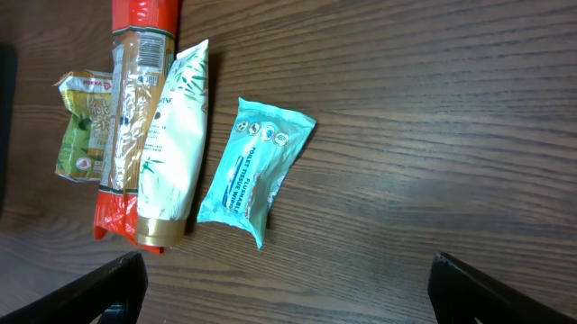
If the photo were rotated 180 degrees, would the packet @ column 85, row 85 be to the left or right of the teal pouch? right
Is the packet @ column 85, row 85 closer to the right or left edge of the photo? left
